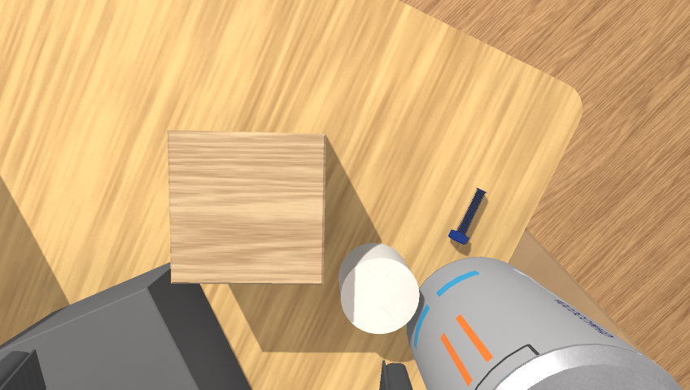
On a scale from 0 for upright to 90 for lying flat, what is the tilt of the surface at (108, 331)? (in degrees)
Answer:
90
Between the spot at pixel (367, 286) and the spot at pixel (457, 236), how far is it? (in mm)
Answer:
55
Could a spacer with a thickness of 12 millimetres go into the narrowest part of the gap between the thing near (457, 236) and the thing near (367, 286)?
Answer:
yes
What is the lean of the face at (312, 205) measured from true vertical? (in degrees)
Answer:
90
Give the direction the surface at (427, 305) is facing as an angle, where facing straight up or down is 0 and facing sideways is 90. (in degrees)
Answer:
90
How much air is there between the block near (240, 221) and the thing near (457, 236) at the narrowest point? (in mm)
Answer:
64
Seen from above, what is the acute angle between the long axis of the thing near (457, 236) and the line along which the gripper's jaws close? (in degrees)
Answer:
68
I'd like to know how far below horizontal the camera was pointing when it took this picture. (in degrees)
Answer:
82
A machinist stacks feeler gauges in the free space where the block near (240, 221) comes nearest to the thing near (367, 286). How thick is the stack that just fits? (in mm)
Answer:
12
